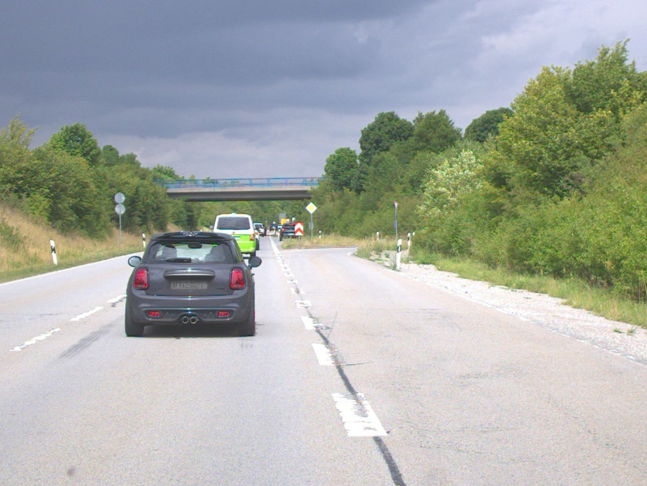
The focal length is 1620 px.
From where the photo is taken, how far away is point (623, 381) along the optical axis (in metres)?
16.0

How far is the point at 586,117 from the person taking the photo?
55227mm

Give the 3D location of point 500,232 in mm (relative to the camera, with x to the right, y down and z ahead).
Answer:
(6591, -379, 60089)

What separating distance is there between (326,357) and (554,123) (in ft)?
127

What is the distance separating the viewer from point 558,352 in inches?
781

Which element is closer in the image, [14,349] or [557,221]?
[14,349]

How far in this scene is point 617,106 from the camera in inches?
2174

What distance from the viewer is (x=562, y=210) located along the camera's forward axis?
4726cm

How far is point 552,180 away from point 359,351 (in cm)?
3770

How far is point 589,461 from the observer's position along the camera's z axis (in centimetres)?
1044

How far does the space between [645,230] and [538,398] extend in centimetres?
2020

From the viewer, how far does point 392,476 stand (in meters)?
9.95

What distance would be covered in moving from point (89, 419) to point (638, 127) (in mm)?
43117

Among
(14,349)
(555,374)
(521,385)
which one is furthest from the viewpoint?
(14,349)

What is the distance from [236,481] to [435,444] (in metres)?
1.94

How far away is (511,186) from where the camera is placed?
64.5 meters

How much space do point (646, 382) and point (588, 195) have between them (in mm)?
32044

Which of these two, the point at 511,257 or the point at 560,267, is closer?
the point at 560,267

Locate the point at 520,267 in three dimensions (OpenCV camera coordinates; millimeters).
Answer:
(6370, 795, 52246)

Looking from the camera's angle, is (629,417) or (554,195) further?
(554,195)

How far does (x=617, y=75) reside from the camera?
5553cm

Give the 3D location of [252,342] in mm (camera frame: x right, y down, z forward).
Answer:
(-931, 1301, 21348)

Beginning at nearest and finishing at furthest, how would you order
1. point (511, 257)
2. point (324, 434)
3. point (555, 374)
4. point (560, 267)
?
point (324, 434) < point (555, 374) < point (560, 267) < point (511, 257)
